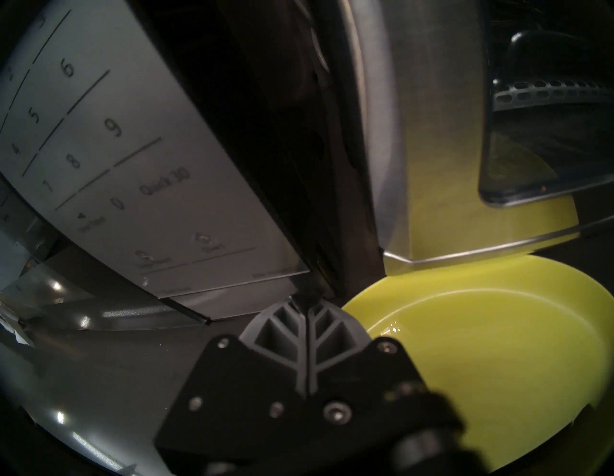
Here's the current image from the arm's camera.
Query: Which has more distance from the camera: the spot at pixel (251, 322) or the spot at pixel (94, 219)?
1) the spot at pixel (94, 219) 2) the spot at pixel (251, 322)
Result: 2) the spot at pixel (251, 322)
Query: Kindly provide the distance between the spot at pixel (251, 322) and the spot at pixel (218, 283).
1) 23 mm 2) 11 mm
Result: 1) 23 mm
Query: The spot at pixel (465, 293) or the spot at pixel (267, 209): which one is farther away from the camera?
1) the spot at pixel (267, 209) 2) the spot at pixel (465, 293)
Result: 2) the spot at pixel (465, 293)
Query: What is the depth value of the spot at pixel (485, 207)?
1) 36 mm 2) 103 mm 3) 61 mm 4) 172 mm
Result: 3) 61 mm
